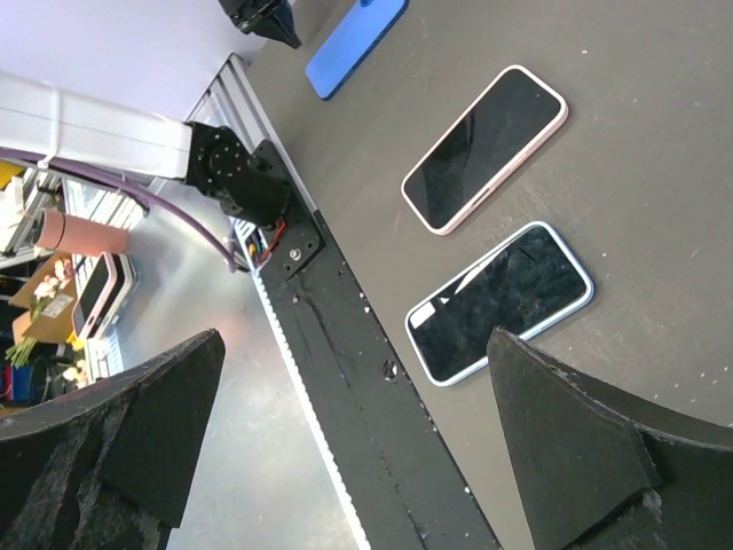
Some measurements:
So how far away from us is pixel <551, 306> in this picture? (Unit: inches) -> About 13.1 inches.
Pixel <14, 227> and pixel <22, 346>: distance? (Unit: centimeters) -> Roughly 131.6 centimeters in a straight line.
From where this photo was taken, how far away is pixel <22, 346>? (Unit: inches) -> Roughly 84.1 inches.
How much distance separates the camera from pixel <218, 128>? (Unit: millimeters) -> Around 450 millimeters.
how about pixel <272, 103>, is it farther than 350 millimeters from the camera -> Yes.
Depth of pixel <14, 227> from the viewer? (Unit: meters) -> Pixel <14, 227> sits about 1.151 meters away.
